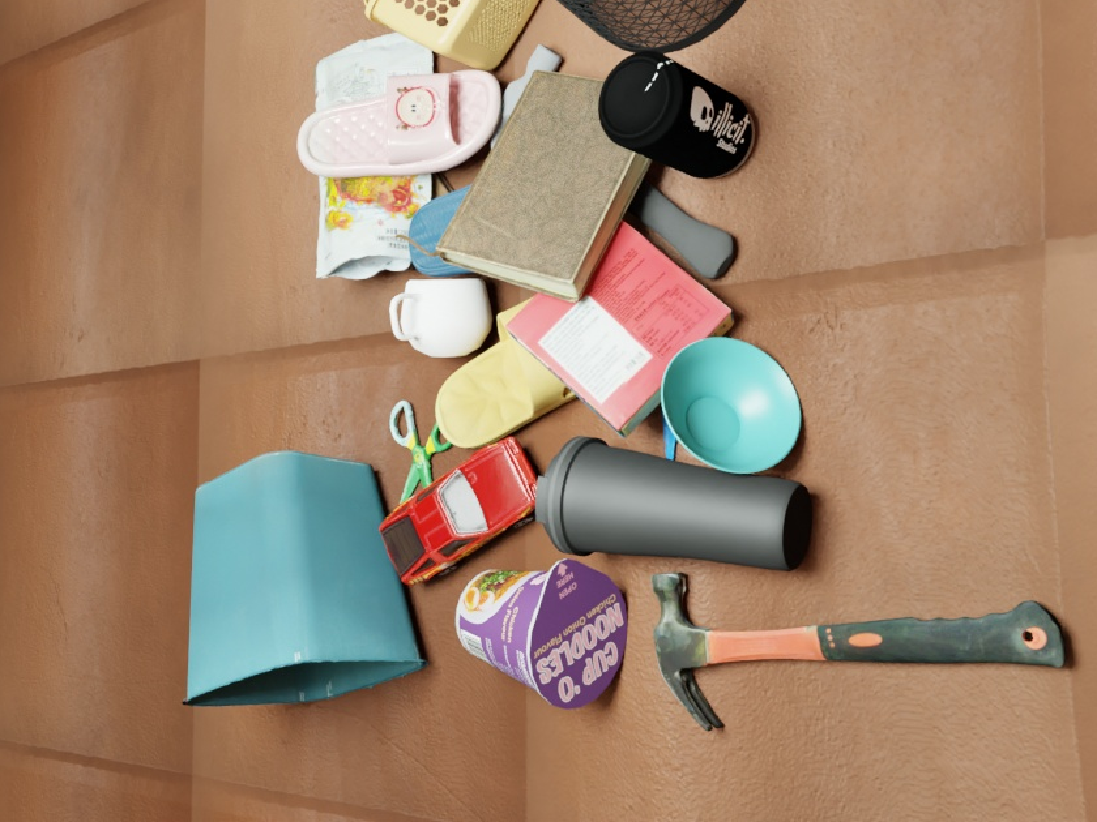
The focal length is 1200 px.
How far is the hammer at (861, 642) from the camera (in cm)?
95.0
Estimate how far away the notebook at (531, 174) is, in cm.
108.7
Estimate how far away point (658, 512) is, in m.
0.962
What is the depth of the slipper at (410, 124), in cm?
120.9
